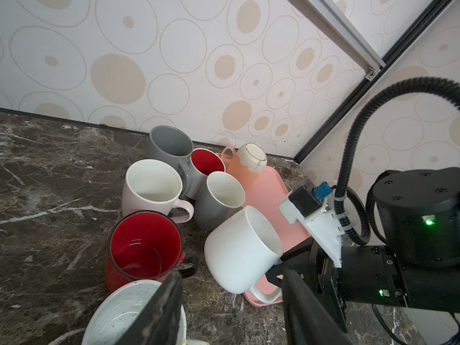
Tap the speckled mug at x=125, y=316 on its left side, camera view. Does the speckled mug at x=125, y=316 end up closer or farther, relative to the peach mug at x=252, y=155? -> Closer.
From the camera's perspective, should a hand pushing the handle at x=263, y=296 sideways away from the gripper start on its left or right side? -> Left.
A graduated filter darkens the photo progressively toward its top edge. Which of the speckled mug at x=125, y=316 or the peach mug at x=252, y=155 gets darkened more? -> The peach mug.
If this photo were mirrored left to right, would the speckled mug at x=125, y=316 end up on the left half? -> No.
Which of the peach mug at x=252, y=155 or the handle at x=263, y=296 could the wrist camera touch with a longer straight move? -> The peach mug.
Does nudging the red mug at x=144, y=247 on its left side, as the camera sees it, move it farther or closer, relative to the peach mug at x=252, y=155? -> Closer.
